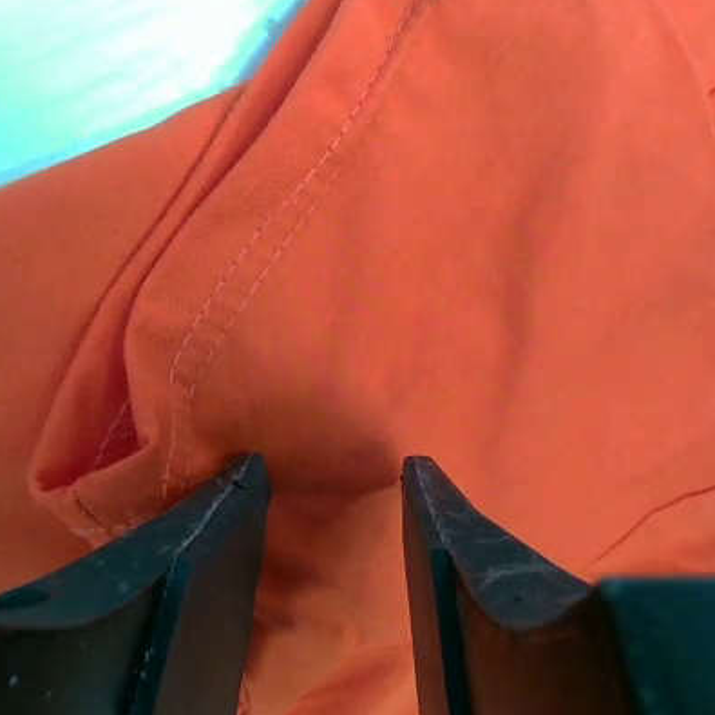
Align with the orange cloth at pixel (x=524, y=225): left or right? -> right
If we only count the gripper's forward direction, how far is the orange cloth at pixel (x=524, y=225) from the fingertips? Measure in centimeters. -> ~5.3 centimetres
